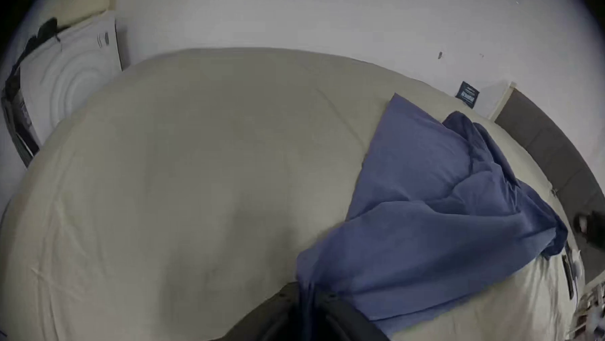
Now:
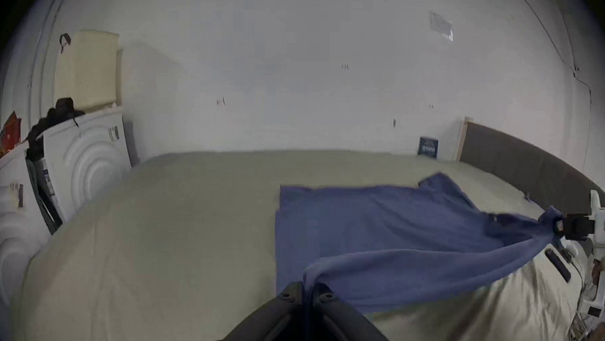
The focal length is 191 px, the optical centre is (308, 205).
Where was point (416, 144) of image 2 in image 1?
[457, 86]
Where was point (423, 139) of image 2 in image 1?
[464, 84]
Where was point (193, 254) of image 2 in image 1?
[160, 154]
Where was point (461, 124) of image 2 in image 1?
[506, 86]
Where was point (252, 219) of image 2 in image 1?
[267, 105]
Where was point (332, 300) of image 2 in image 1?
on the gripper
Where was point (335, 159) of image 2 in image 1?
[372, 70]
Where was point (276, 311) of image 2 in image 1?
on the gripper
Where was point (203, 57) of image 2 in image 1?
out of view
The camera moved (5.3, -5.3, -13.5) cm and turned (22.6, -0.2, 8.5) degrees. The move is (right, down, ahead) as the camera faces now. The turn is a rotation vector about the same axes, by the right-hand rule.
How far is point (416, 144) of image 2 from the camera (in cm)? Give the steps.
Same point in image 1: (457, 86)
Lens distortion: too large to triangulate
Depth ≈ 108.0 cm
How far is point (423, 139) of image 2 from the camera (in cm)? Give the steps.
Same point in image 1: (464, 84)
Lens distortion: too large to triangulate
Depth ≈ 106.5 cm
